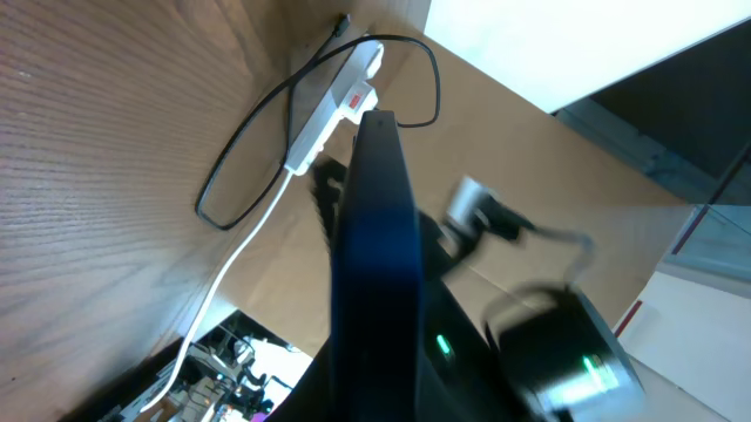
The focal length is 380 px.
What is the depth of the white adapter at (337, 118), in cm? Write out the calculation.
Physical size ≈ 20.4 cm
Opposite edges: (302, 174), (383, 47)
Apparent size = √((383 - 302)² + (174 - 47)²) = 151 px
Distance = focal length × physical size / apparent size = 380 × 20.4 / 151 = 51.3 cm
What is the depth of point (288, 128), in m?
0.46
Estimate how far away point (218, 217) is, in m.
0.43
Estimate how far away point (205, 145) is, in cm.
30.1
